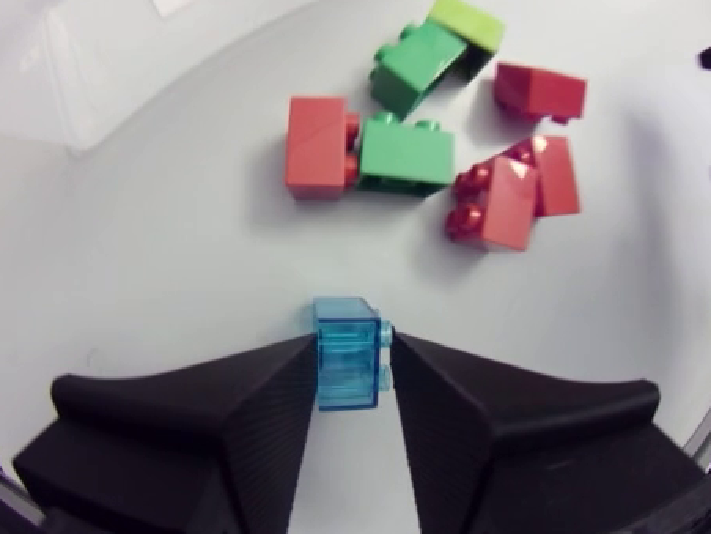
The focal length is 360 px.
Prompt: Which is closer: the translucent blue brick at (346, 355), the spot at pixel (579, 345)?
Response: the translucent blue brick at (346, 355)

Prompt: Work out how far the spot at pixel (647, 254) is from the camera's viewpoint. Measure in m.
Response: 0.158 metres

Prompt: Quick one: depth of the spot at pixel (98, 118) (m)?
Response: 0.129 metres

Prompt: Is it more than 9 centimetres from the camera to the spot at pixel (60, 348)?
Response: yes

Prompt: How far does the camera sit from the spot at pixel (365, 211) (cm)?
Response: 14.3 centimetres

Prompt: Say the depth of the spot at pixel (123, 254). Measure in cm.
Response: 13.3 centimetres

